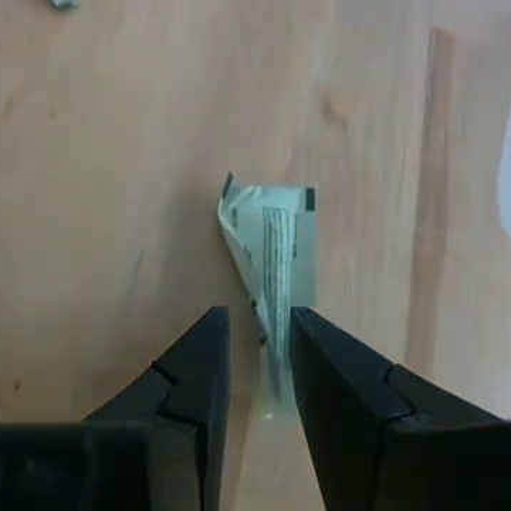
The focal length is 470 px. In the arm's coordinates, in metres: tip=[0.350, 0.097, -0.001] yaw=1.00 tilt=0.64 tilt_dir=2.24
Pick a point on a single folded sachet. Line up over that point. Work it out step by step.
Single folded sachet: at (270, 249)
Spot straight below the gripper: (260, 335)
Gap right in the picture ≈ 0.002 m
Gap up in the picture ≈ 0.021 m
Picture right, in the arm's axes = (cos(yaw), sin(yaw)) = (cos(1.00), sin(1.00)) = (0.540, 0.841)
Picture up, in the arm's axes = (-sin(yaw), cos(yaw)) = (-0.841, 0.540)
Move = gap right * picture right + gap up * picture up = 0.002 * (0.540, 0.841) + 0.021 * (-0.841, 0.540) = (-0.017, 0.013) m
Goal = tip + move = (0.350, 0.097) + (-0.017, 0.013) = (0.333, 0.110) m
Distance to move = sqrt((-0.017)^2 + 0.013^2) = 0.021 m
Lined up before the move (within 0.02 m)? 0.021 >= 0.02, so no
